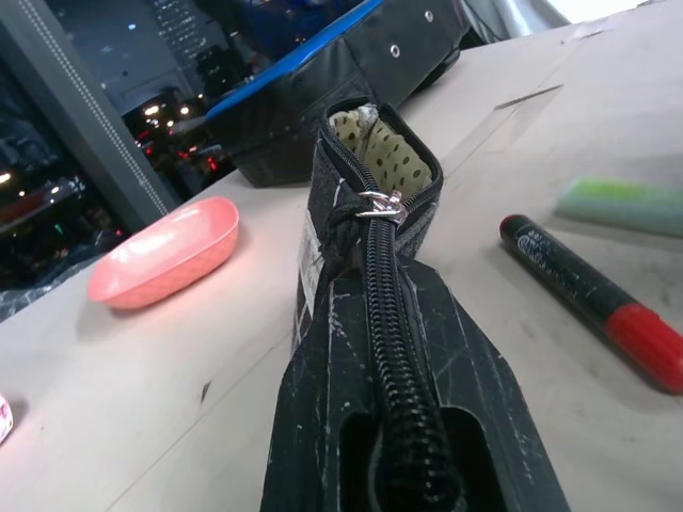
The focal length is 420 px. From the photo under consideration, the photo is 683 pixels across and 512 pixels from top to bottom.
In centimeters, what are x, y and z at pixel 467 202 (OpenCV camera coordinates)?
(9.2, -4.4, 30.4)

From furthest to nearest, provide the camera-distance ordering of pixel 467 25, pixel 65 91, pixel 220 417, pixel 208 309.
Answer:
pixel 65 91 → pixel 467 25 → pixel 208 309 → pixel 220 417

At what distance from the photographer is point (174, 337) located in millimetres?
315

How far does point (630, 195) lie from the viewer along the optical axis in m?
0.217

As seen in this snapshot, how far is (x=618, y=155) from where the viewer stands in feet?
0.903

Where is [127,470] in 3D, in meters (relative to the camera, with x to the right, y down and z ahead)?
(-0.111, 0.108, 0.217)

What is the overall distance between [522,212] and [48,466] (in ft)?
1.065

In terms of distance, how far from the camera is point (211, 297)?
0.347 meters

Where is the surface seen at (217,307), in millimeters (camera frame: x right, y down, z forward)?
(-96, 35, 327)

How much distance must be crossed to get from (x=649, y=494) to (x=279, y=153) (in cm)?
41.8

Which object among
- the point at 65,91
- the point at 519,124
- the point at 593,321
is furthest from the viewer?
the point at 65,91

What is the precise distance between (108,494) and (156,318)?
167 millimetres

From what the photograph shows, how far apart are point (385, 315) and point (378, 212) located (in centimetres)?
2.9

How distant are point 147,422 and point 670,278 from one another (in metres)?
0.277

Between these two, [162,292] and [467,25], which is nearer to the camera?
[162,292]

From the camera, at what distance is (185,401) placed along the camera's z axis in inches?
9.65

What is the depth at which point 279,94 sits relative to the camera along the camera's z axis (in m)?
0.400

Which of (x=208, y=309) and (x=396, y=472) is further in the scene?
(x=208, y=309)

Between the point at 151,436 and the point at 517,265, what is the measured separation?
22.2 cm

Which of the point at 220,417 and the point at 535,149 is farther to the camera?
the point at 535,149

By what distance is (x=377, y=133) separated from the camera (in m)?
0.160

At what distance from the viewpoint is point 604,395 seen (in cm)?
15.0

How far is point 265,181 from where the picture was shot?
1.709 ft
